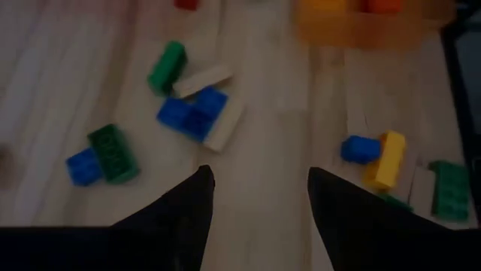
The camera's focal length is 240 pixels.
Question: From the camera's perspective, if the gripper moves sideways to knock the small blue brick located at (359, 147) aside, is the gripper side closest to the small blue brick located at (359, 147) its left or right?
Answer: Right

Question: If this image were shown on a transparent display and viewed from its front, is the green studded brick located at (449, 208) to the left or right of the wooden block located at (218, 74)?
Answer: Right

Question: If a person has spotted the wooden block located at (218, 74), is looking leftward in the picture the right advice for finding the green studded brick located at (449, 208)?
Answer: No

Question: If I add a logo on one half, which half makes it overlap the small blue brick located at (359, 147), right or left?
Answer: Right

